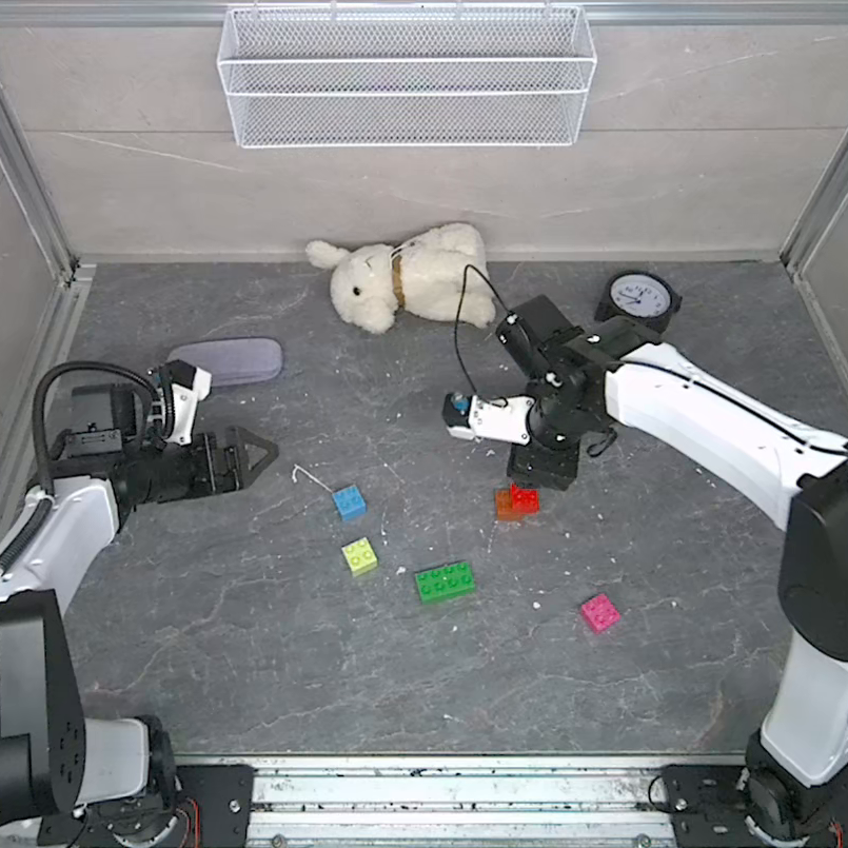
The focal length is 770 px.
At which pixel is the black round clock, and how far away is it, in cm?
(639, 306), 113.4 cm
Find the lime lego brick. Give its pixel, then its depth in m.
(360, 555), 0.901 m
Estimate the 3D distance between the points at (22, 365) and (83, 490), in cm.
64.4
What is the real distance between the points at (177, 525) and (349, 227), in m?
0.527
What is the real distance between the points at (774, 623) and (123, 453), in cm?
73.2
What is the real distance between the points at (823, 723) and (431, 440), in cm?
53.7
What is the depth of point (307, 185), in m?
1.162
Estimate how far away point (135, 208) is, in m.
1.191
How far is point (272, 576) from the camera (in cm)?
90.3
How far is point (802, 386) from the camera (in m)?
1.085
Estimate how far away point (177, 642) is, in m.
0.858
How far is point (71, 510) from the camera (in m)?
0.581
